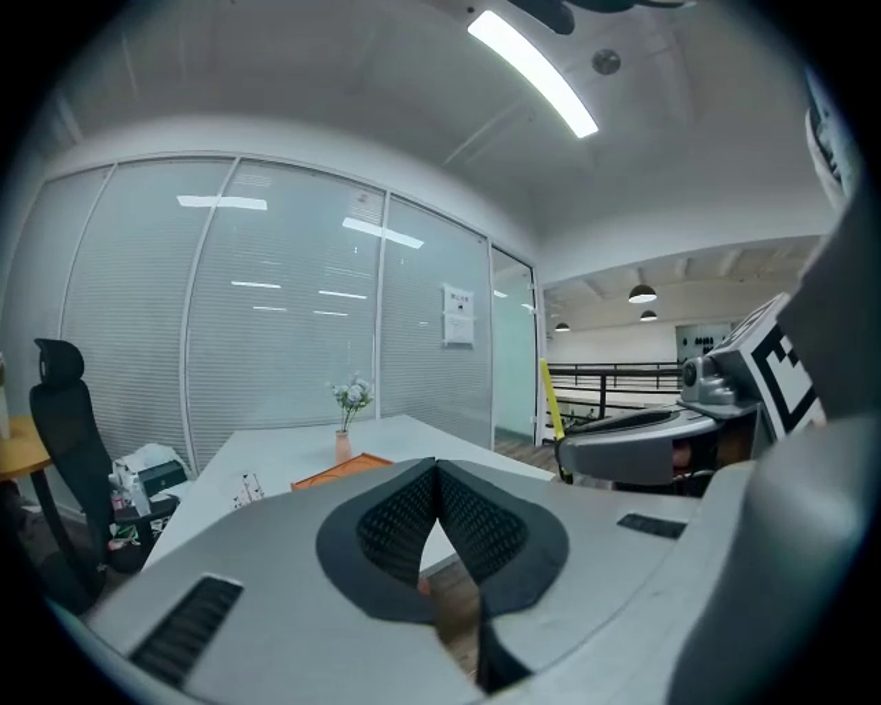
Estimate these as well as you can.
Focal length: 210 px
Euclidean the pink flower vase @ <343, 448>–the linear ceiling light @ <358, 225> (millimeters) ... 1356
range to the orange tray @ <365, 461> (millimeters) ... 543
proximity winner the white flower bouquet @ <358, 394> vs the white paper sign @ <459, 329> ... white flower bouquet
